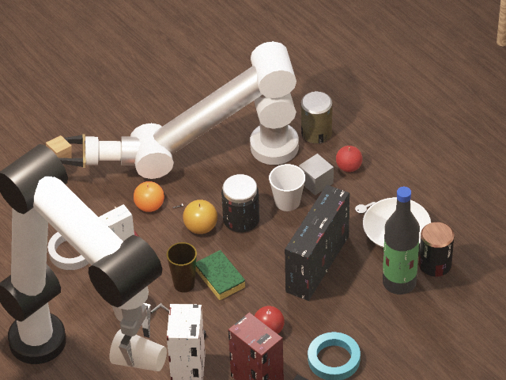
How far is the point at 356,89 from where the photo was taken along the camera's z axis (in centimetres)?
455.4

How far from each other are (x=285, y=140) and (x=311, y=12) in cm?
50.2

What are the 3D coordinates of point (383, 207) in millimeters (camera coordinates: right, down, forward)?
(301, 39, 4265)

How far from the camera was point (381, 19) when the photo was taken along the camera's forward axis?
471.9 centimetres

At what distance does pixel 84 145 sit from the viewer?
4.300 m

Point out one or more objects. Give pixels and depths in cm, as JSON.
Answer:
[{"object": "box", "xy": [186, 342], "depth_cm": 385.7}, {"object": "cup", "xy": [140, 353], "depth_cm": 363.9}]

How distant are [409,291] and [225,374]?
46.2cm

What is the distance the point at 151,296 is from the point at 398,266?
0.556 m

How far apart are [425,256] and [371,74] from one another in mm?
650

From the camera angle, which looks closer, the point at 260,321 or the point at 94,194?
the point at 260,321

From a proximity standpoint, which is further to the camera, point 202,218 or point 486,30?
point 486,30

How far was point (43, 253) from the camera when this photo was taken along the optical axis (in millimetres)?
3768

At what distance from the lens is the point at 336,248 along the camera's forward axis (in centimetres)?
418.0

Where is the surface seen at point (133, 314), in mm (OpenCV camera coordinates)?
(-230, 239, 3553)

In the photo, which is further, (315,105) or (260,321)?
(315,105)

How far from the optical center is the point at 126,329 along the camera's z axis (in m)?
3.569

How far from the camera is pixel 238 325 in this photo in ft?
12.699

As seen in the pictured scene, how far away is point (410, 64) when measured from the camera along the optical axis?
460.8 cm
